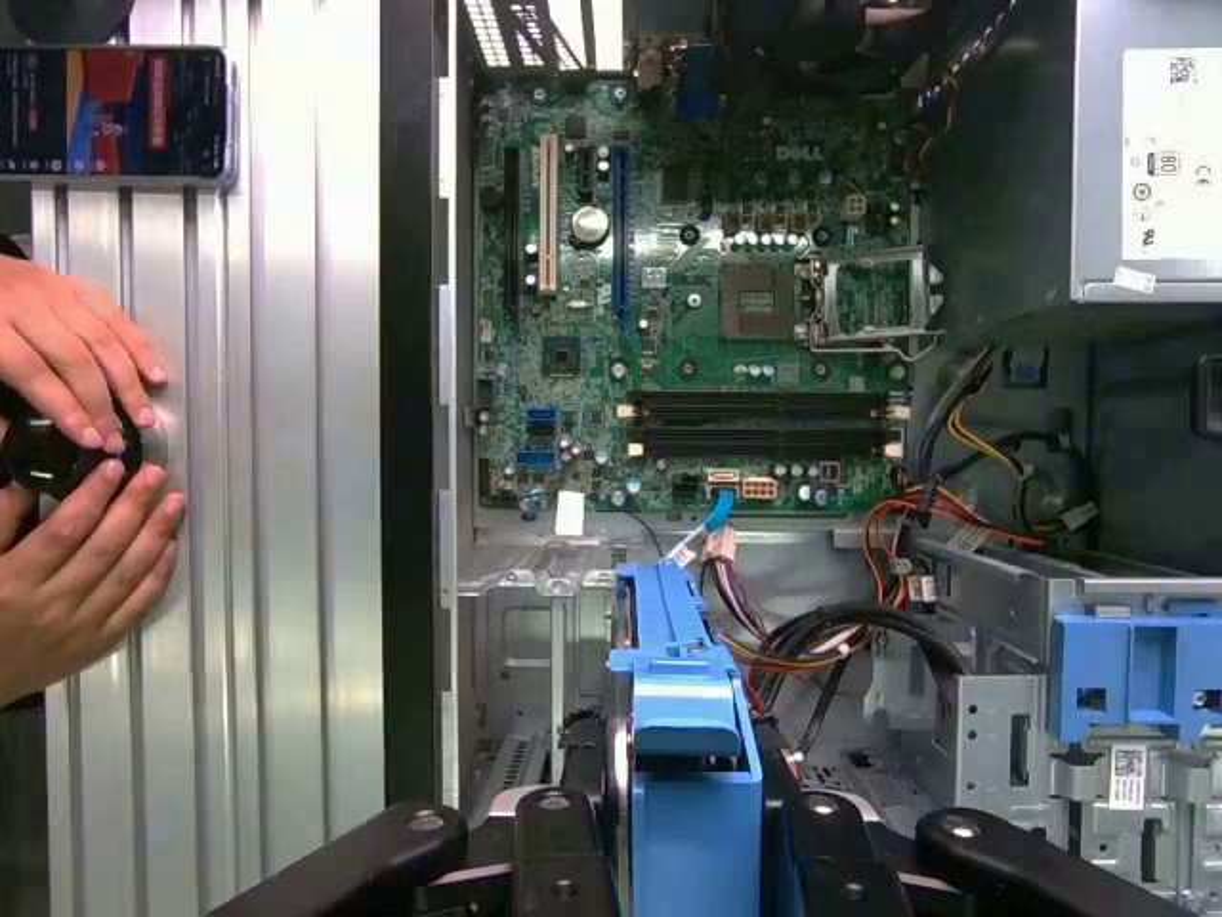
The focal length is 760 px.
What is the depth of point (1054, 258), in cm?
29.3
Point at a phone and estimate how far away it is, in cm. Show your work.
Position in the image: (117, 113)
Endpoints: (118, 46), (118, 184)
Apparent size = 184 − 46 = 138 px
Actual size ≈ 7.8 cm
Distance = focal length × actual size ÷ apparent size = 760 × 7.8 ÷ 138 = 43.0 cm
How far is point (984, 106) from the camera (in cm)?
35.0
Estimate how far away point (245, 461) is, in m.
0.46
